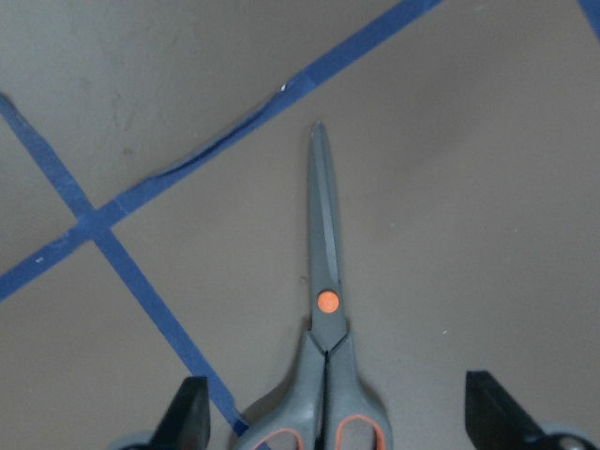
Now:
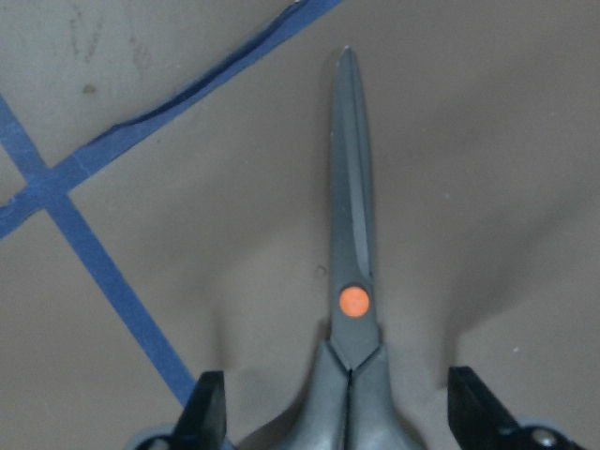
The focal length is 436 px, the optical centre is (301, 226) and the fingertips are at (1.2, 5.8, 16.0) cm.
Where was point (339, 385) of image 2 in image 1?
[319, 362]
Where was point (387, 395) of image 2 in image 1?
[354, 368]
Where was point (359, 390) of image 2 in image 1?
[333, 365]
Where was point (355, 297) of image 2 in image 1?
[329, 299]
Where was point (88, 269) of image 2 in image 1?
[126, 284]
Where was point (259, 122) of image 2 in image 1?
[255, 175]
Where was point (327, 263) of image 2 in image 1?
[307, 275]
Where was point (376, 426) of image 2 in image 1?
[346, 390]
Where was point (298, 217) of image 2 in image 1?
[285, 241]
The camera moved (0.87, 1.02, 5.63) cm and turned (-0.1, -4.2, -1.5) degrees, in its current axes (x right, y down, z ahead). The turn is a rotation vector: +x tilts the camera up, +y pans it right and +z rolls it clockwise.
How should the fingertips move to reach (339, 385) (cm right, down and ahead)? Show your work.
In image 1: (319, 362)
Lens distortion: small
With the camera's turn undone = (319, 362) rotated by (0.1, 4.2, 1.5) degrees = (348, 363)
Parallax in y = 363 - 385 = -22 px
Pixels from centre = 363 - 226 = 137 px
Depth = (focal length * move down - pixels from centre * move ahead) / parallax = (436 * 1.02 - 137 * 5.63) / (-22) = (444.72 - 771.31) / (-22) = -326.59 / (-22) = 14.8 cm
Right of the camera = (x - centre x) * depth / focal length = (339 - 301) * 14.8 / 436 = 1.3 cm
Down from the camera = (y - centre y) * depth / focal length = (385 - 226) * 14.8 / 436 = 5.4 cm
Offset = (right, down, depth) - fingertips = (1.3, 5.4, 14.8) - (1.2, 5.8, 16.0) = (0.1, -0.4, -1.2) cm
Would closing now pinch that exact spot? yes
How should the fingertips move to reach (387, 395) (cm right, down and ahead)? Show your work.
In image 1: (354, 368)
Lens distortion: small
With the camera's turn undone = (354, 368) rotated by (0.1, 4.2, 1.5) degrees = (383, 371)
Parallax in y = 371 - 395 = -24 px
Pixels from centre = 371 - 226 = 145 px
Depth = (focal length * move down - pixels from centre * move ahead) / parallax = (436 * 1.02 - 145 * 5.63) / (-24) = (444.72 - 816.35) / (-24) = -371.63 / (-24) = 15.5 cm
Right of the camera = (x - centre x) * depth / focal length = (387 - 301) * 15.5 / 436 = 3.1 cm
Down from the camera = (y - centre y) * depth / focal length = (395 - 226) * 15.5 / 436 = 6.0 cm
Offset = (right, down, depth) - fingertips = (3.1, 6.0, 15.5) - (1.2, 5.8, 16.0) = (1.9, 0.2, -0.5) cm
Would closing now pinch that exact spot? yes
